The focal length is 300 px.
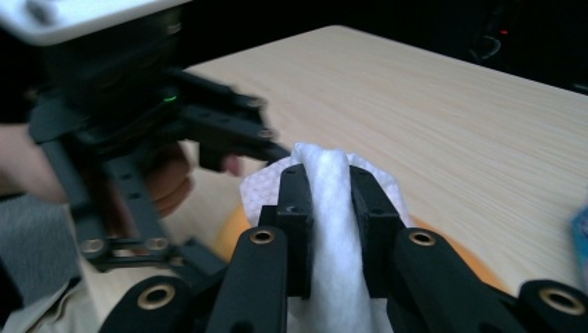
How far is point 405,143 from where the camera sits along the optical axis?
0.344 meters

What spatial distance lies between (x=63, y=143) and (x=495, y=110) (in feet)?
1.493

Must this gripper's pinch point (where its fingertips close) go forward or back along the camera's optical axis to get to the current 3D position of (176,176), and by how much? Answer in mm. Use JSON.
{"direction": "forward", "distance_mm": 73}

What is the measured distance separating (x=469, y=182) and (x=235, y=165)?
0.234 meters

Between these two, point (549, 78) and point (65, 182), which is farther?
point (549, 78)

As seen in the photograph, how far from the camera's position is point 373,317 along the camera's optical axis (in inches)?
2.99

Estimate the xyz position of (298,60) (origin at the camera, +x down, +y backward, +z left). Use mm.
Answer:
(-191, -544, -9)

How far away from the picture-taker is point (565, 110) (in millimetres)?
388

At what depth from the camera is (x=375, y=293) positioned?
77 millimetres

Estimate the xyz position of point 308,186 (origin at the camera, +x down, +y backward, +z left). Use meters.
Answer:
(0.006, -0.092, -0.005)

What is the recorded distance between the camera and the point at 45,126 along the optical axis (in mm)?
129

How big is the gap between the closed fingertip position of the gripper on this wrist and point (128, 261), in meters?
0.082

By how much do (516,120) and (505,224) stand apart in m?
0.190

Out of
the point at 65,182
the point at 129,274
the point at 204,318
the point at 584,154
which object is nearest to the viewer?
the point at 204,318

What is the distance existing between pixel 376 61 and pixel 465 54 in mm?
1163

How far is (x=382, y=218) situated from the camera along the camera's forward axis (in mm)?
73

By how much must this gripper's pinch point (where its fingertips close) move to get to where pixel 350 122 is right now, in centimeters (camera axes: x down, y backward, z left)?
(-6.2, -26.9, -6.3)

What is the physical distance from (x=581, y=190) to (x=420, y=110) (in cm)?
18.4

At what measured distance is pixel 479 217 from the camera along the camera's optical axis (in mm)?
260

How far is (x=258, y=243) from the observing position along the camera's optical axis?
6.6 centimetres

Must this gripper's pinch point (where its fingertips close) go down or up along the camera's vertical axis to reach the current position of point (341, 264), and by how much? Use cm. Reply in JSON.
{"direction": "down", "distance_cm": 1.8}

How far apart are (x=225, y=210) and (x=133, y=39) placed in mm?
188

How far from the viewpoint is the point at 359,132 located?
36.5 cm

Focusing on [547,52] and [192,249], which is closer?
[192,249]

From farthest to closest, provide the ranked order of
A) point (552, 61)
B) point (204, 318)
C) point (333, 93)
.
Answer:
point (552, 61)
point (333, 93)
point (204, 318)

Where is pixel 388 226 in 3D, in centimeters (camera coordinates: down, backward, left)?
(1.5, -7.4, -2.3)

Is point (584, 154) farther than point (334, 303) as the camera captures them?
Yes
